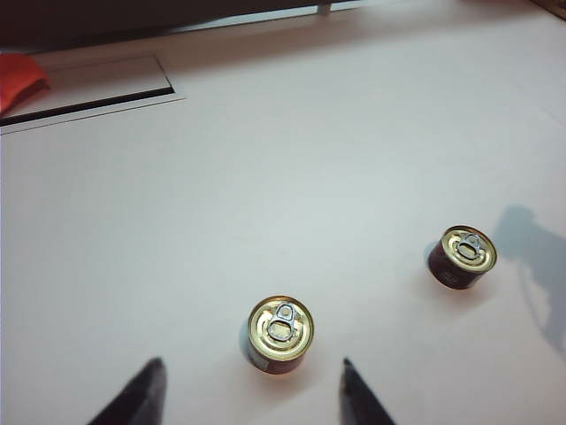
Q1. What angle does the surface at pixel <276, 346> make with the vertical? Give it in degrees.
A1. 69 degrees.

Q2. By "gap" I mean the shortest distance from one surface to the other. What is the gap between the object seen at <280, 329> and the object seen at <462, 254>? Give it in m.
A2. 0.16 m.

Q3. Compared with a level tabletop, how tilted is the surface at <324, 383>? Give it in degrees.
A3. 0 degrees.

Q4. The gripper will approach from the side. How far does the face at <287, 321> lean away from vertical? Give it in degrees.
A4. 84 degrees.

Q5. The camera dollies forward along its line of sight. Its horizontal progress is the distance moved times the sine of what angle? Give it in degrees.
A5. 38 degrees.

